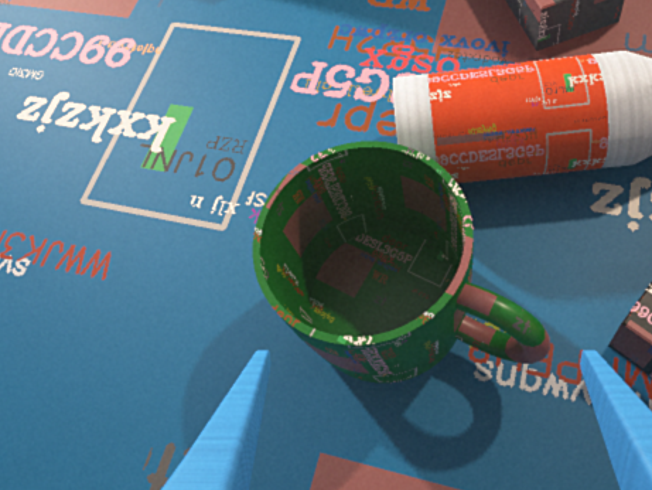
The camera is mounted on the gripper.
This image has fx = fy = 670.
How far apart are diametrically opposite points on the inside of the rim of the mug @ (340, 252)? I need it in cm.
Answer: 7 cm
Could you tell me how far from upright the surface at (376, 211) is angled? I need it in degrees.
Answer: 4°
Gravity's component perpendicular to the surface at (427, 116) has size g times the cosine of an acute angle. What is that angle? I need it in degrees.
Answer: 21°
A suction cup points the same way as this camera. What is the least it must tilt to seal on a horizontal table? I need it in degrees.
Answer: 27°
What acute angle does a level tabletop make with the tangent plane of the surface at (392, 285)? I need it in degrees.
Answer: 0°
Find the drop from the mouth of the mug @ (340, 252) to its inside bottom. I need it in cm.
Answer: 6 cm
